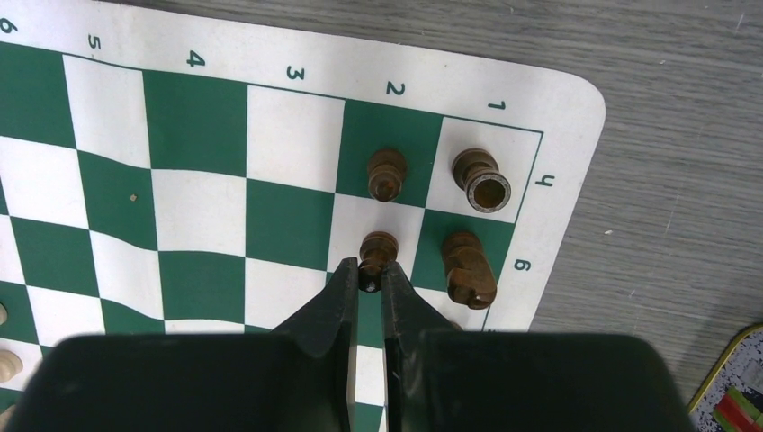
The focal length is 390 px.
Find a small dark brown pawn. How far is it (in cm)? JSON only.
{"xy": [388, 166], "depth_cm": 13.4}
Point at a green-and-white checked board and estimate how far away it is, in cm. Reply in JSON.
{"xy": [194, 128], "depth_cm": 14.9}
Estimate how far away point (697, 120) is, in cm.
13.8
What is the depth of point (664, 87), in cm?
13.5
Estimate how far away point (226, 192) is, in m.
0.161
